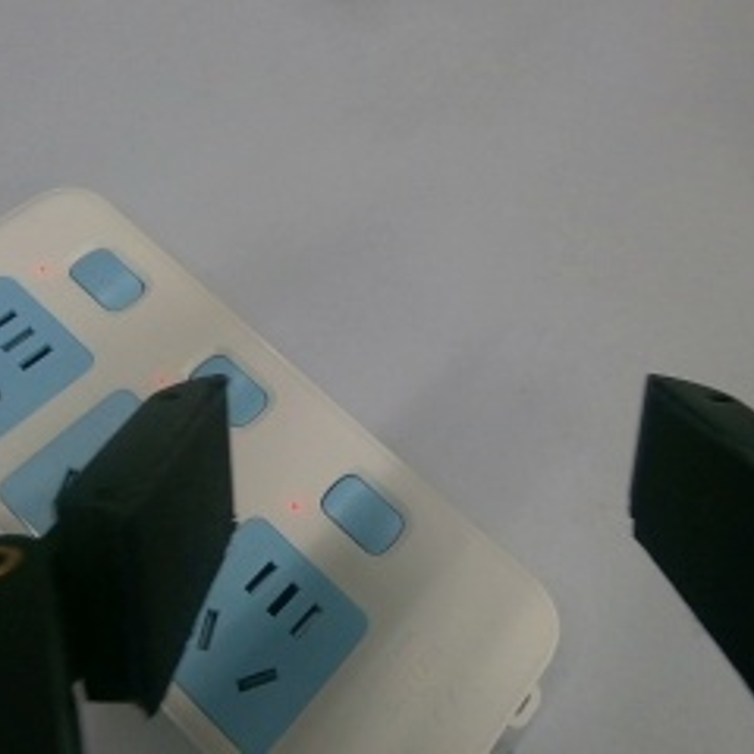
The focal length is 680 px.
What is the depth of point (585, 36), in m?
0.285
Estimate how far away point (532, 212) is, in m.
0.238
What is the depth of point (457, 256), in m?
0.225
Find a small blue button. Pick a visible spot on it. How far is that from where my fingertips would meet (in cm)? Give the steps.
Where the fingertips would meet: at (432, 422), depth: about 11.4 cm
Small blue button: at (362, 513), depth: about 15.5 cm
Forward = object depth - fingertip depth = 15.5 - 11.4 = 4.1 cm
Right of the fingertips: about -1.2 cm
Down from the fingertips: about 2.3 cm
Straight-line distance = sqrt(forward^2 + right^2 + down^2) = sqrt(4.1^2 + (-1.2)^2 + 2.3^2) = 4.9 cm
